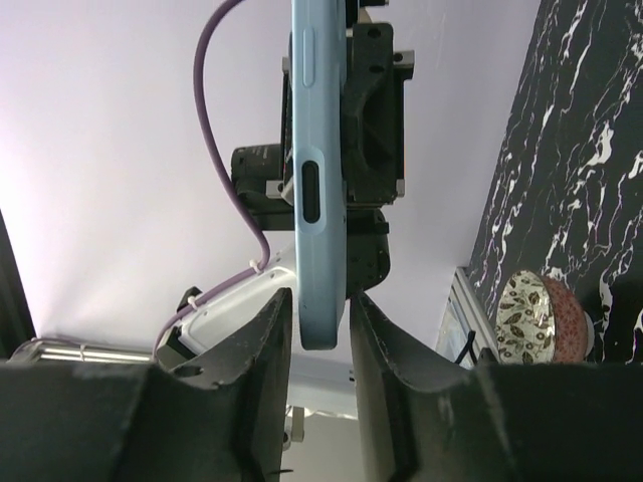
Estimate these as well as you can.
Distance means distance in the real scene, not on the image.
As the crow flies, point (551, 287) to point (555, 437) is 370 mm.
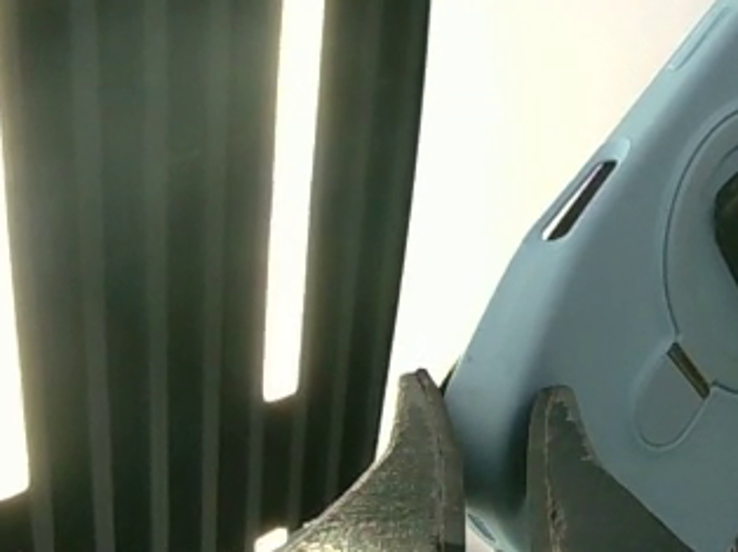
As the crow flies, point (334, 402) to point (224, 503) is 422 mm.
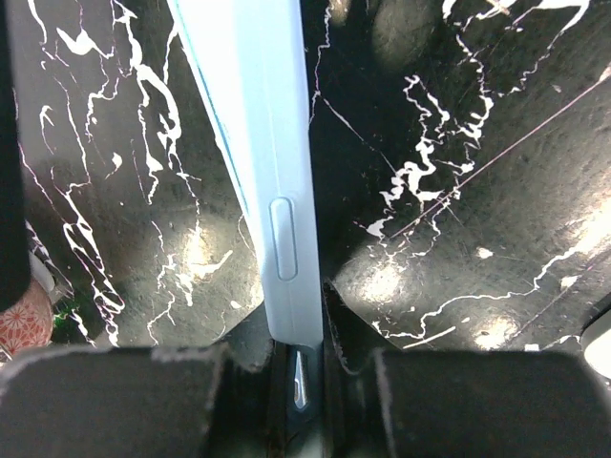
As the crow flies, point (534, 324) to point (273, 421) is 109 mm.
